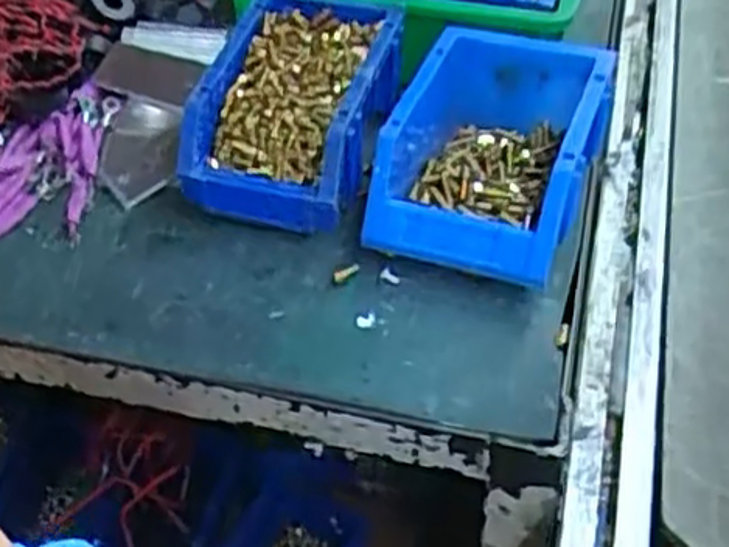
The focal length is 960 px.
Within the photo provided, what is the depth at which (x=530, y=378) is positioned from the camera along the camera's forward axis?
51.2 centimetres

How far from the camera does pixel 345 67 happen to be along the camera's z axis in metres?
0.598

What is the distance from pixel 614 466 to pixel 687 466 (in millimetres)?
35

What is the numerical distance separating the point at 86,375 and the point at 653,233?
35.4 centimetres

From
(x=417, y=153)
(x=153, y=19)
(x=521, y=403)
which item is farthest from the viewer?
(x=153, y=19)

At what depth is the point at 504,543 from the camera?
1.754ft

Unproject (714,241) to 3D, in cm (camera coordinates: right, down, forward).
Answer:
(21.8, -2.0, 61.8)

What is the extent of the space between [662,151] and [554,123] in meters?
0.123

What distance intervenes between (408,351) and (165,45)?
0.318 metres

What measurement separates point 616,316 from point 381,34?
232 mm

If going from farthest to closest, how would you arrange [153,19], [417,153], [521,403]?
[153,19] > [417,153] > [521,403]

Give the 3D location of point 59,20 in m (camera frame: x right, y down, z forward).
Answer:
(-0.221, -0.183, 0.681)

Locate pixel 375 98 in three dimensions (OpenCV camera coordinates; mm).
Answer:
(7, -115, 630)

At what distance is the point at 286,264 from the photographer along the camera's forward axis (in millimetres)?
575

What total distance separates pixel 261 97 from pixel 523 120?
170 millimetres

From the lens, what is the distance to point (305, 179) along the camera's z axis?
1.875 feet

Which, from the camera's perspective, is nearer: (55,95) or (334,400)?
(334,400)

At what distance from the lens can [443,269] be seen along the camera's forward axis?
0.552 m

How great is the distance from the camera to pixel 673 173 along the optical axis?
2.213ft

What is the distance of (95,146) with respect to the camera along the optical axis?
640mm

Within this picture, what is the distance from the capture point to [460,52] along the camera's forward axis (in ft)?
2.019

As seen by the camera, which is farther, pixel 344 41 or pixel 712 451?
pixel 344 41
